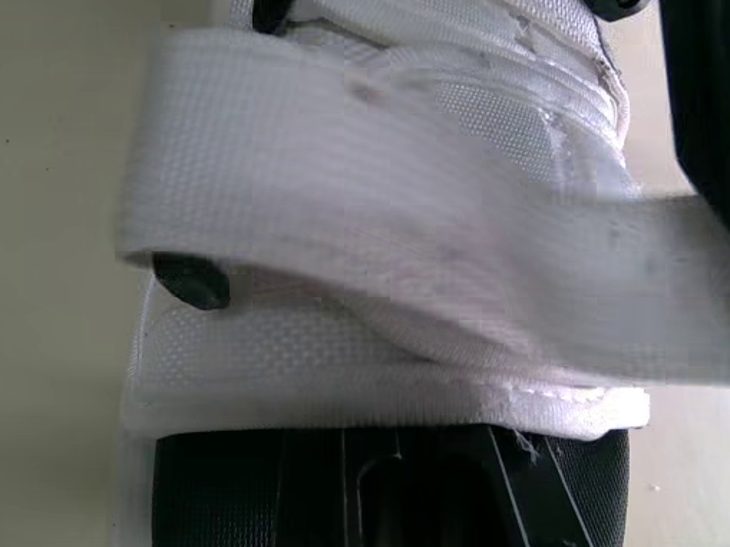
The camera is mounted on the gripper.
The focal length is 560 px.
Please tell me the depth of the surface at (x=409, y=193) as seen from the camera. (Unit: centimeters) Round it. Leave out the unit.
6
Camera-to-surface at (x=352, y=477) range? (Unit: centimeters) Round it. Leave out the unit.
6
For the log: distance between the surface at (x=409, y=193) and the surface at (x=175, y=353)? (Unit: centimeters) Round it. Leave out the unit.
4
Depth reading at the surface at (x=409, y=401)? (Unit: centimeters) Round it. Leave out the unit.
6
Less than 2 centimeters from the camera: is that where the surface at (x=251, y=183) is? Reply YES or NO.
NO
